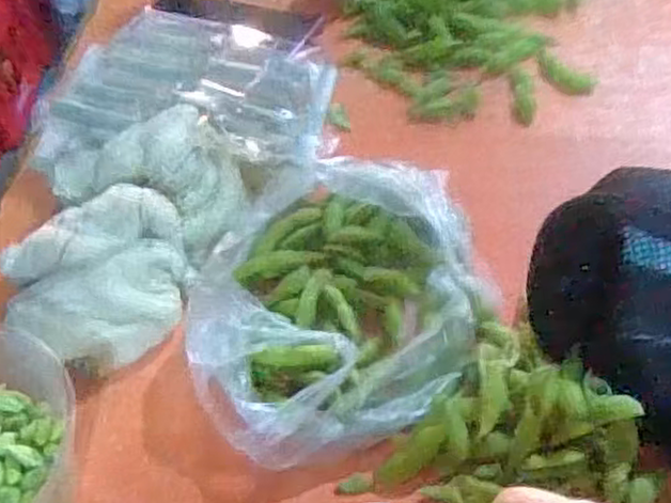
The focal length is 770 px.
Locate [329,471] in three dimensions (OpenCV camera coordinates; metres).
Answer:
(-0.003, 0.121, 0.415)

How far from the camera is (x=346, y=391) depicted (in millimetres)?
429

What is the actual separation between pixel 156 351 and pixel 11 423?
9.2 centimetres

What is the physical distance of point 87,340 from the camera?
46.0cm

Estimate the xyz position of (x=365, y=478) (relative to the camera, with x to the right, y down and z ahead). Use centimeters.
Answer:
(1.7, 12.5, 41.2)

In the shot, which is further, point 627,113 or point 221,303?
point 627,113

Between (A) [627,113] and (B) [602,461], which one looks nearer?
(B) [602,461]

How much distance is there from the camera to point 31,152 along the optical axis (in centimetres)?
59.5

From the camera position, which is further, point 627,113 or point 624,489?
point 627,113

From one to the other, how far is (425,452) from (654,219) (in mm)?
176

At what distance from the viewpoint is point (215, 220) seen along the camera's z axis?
0.51 m

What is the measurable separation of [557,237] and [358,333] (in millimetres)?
129

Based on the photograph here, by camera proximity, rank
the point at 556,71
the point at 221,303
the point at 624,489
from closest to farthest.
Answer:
the point at 624,489
the point at 221,303
the point at 556,71

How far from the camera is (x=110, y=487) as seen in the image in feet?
1.41

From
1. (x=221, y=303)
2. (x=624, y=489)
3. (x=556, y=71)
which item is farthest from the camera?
(x=556, y=71)

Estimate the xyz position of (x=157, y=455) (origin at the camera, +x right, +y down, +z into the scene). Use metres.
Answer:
(-0.103, 0.118, 0.440)

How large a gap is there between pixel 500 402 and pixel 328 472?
101mm

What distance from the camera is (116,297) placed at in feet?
1.52

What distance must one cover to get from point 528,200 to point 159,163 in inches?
10.01

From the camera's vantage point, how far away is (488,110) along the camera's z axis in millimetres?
596

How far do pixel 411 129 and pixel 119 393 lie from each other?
0.945 feet

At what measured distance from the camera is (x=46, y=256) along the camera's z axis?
0.48 metres

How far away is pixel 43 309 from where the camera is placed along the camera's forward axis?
468 millimetres
